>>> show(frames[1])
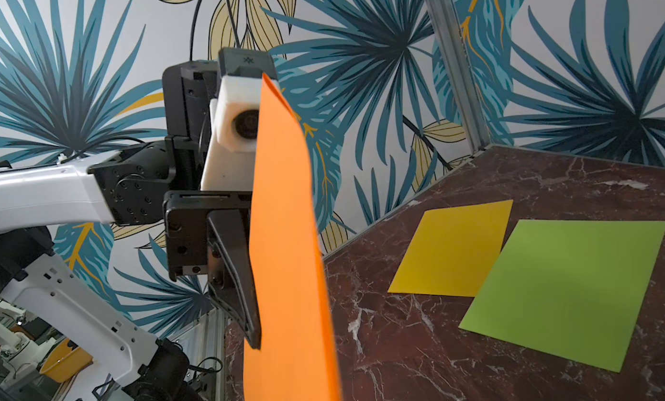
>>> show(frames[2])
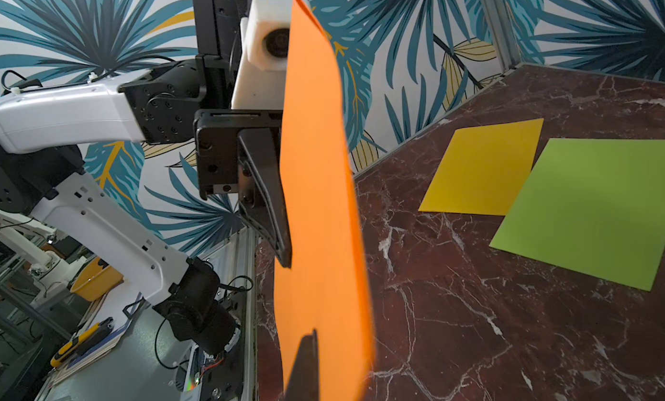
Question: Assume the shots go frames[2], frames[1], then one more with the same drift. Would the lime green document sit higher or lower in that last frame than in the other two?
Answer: lower

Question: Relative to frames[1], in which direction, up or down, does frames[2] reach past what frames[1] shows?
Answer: down

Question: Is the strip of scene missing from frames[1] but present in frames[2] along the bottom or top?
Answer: bottom

